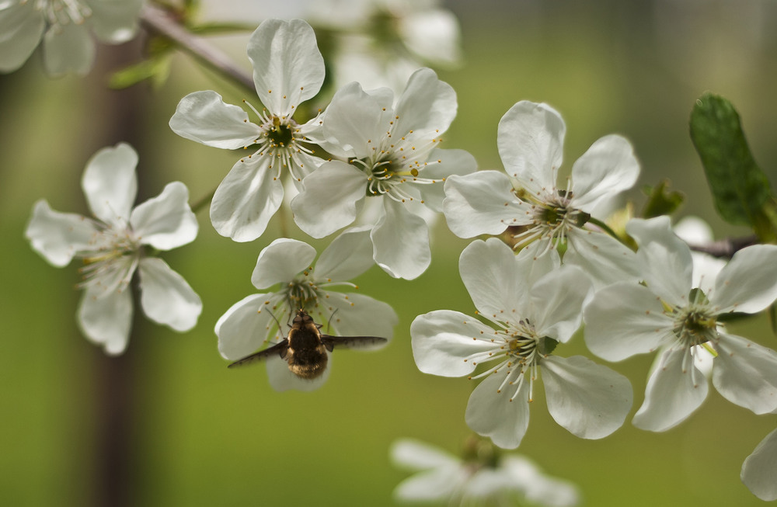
(1) what is distance of the bee fly seen at (308, 348) to the camera
Solution: 131 millimetres
(2) Say the depth of the white flower seen at (520, 347).
Solution: 128 millimetres
(3) How far is point (407, 108) from where the picture was taken?
Solution: 128 millimetres
